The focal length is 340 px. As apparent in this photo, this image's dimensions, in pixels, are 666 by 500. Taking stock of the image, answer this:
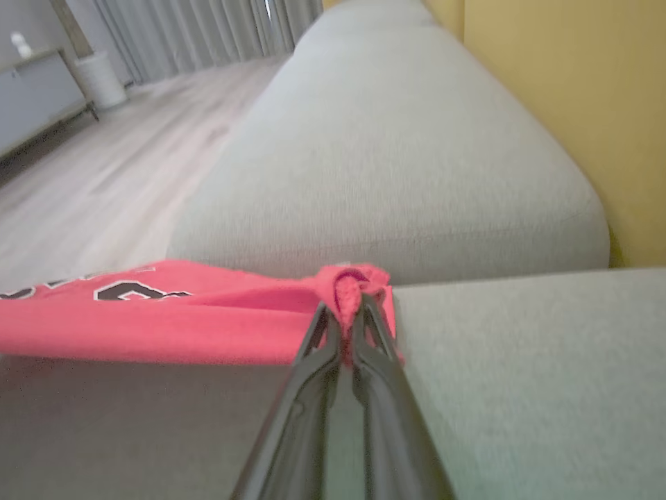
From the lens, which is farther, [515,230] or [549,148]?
[549,148]

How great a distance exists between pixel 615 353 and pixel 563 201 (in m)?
0.227

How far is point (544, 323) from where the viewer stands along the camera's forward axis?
221 mm

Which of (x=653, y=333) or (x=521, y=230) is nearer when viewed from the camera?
(x=653, y=333)

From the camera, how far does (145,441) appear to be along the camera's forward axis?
0.644ft

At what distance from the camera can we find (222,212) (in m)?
0.454

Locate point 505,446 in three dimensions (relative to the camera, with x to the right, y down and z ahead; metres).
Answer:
(0.086, 0.098, 0.160)

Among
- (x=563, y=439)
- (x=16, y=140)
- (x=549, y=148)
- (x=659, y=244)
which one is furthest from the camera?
(x=16, y=140)

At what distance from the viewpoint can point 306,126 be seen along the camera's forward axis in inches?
23.09

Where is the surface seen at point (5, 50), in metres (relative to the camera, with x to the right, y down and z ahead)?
(-2.134, -1.303, 2.263)

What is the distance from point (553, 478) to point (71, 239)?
1.549 meters

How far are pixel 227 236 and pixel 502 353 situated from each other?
1.084 ft

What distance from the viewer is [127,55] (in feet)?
10.648

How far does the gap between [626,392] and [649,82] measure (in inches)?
13.00

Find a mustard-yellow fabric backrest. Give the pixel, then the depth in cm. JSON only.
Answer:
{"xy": [626, 103], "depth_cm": 36.8}

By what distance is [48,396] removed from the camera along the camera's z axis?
0.784 feet

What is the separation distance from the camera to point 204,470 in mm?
176

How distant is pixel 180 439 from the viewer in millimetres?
194
